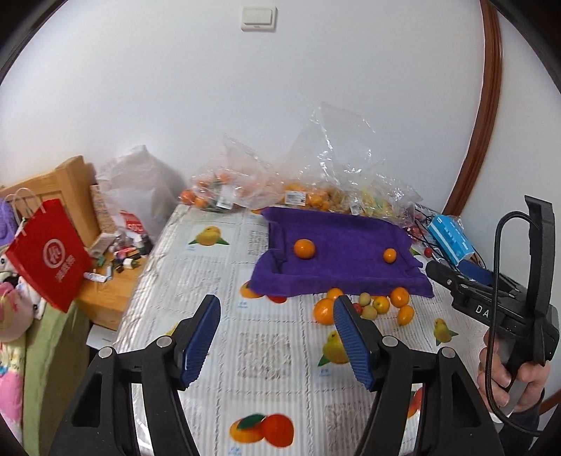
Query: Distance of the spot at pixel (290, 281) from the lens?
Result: 352 millimetres
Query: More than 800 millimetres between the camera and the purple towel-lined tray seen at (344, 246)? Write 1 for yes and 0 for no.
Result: 0
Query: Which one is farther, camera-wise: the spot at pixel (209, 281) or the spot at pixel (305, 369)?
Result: the spot at pixel (209, 281)
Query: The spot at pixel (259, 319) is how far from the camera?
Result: 328 millimetres
